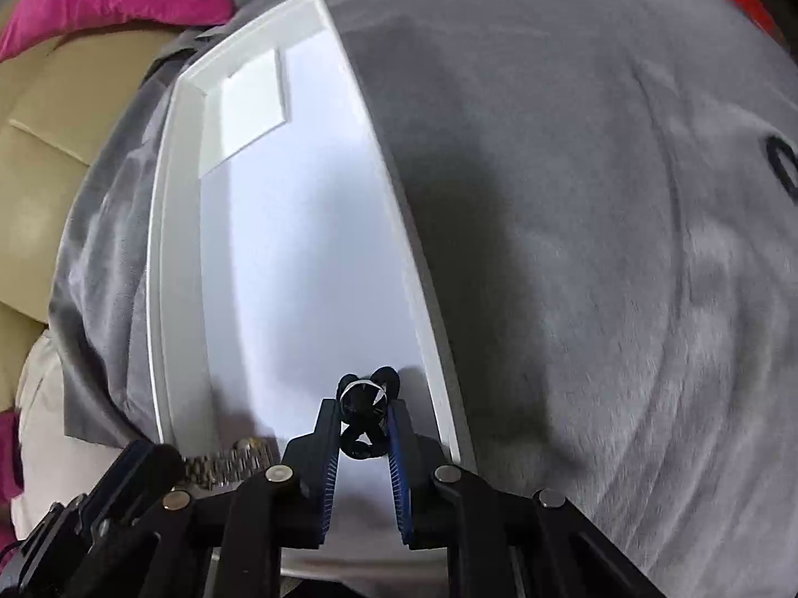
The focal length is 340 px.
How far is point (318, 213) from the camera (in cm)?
15.9
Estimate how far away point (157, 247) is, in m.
0.169
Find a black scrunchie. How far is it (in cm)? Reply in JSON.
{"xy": [363, 400], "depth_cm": 12.1}
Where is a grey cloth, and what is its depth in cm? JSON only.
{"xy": [575, 109], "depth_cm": 12.3}
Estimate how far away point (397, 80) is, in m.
0.169
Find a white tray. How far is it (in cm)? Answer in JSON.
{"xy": [290, 278], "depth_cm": 16.0}
